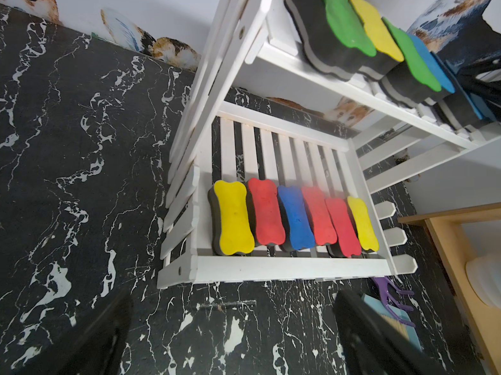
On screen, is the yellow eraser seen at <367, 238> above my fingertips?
yes
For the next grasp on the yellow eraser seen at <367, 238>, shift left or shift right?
right
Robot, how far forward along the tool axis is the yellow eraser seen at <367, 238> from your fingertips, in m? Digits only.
0.157
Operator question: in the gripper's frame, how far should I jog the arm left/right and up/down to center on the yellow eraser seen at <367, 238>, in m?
right by 0.177, down by 0.106
